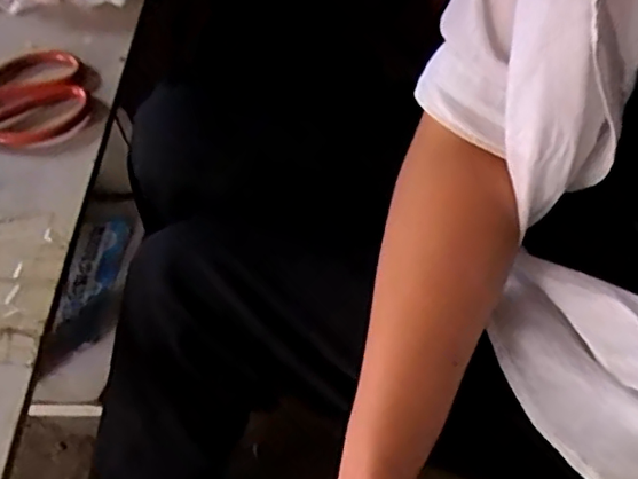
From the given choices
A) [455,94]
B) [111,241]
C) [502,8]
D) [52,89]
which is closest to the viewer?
[502,8]

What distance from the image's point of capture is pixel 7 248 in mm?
486

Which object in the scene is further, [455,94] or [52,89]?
[52,89]

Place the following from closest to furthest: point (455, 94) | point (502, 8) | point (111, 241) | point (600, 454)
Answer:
1. point (502, 8)
2. point (455, 94)
3. point (600, 454)
4. point (111, 241)

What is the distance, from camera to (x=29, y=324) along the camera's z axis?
0.450 metres

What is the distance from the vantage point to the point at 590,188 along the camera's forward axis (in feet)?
1.280

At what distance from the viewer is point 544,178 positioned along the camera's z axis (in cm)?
34.8

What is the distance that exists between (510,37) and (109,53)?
1.377 feet

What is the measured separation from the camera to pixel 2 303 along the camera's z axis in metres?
0.459

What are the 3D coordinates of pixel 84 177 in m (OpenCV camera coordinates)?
(-0.185, -0.049, 0.517)

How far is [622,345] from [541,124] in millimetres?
146

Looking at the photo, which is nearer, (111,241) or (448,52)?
(448,52)

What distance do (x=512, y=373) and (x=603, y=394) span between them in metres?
0.053

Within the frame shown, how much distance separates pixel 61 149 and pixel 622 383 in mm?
448

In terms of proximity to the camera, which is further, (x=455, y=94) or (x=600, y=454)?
(x=600, y=454)

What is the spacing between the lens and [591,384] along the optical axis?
0.377 m

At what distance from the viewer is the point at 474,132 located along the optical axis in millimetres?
348

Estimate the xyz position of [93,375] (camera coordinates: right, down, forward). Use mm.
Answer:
(-264, 159, 772)

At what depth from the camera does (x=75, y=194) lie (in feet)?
1.677

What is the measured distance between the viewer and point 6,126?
0.545 m

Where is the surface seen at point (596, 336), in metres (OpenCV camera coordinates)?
(0.162, 0.056, 0.377)

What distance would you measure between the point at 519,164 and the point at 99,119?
367 millimetres

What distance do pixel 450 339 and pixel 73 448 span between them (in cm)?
64.7
